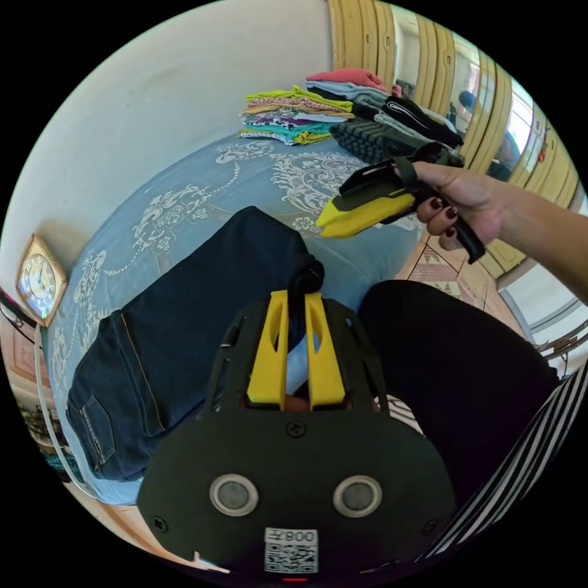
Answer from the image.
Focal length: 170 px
[INFO] distance from camera to point (436, 270) (mm): 1025
[INFO] point (320, 399) z distance from camera (mm): 62
[INFO] distance between point (211, 346) and point (145, 309) (mm): 192
[INFO] more distant of point (260, 204) / point (211, 346): point (260, 204)
